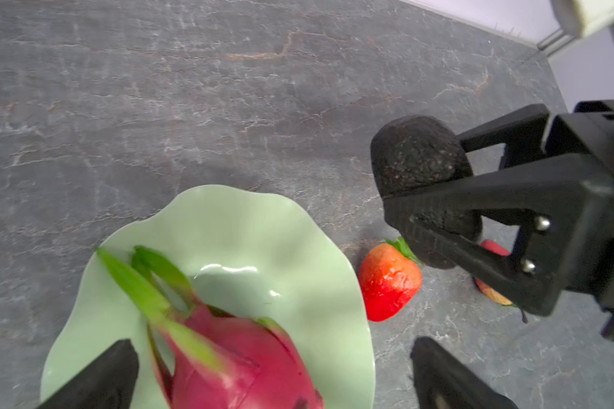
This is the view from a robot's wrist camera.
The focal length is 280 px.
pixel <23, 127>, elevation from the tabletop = 0 mm
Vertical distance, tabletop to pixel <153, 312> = 64 mm
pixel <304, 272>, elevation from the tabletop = 37 mm
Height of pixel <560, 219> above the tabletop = 213 mm
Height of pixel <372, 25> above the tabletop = 0 mm
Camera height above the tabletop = 274 mm
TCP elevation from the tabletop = 173 mm
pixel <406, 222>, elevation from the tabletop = 159 mm
